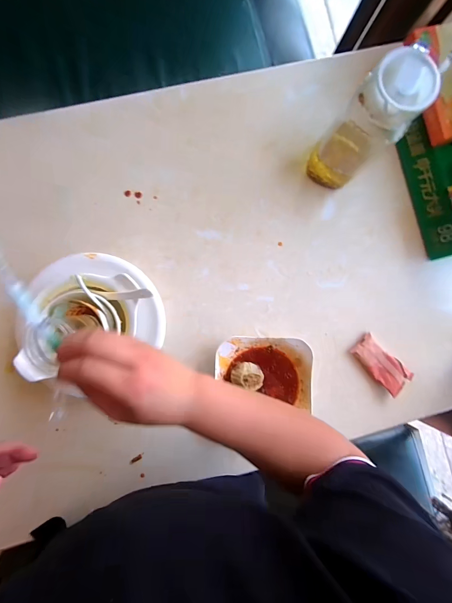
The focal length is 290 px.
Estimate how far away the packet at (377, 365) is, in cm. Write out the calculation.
Edge pixels: (356, 342), (404, 387)
Actual span: about 12.0 cm
Span in pixels = sqrt((404 - 356)^2 + (387 - 342)^2) = 66 px
Distance = focal length * actual span / span in pixels = 290 * 12.0 / 66 = 52.7 cm
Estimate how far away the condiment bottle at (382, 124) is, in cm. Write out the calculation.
Edge pixels: (428, 52), (310, 178)
Actual span: about 25.6 cm
Span in pixels = sqrt((428 - 310)^2 + (178 - 52)^2) = 173 px
Distance = focal length * actual span / span in pixels = 290 * 25.6 / 173 = 42.9 cm
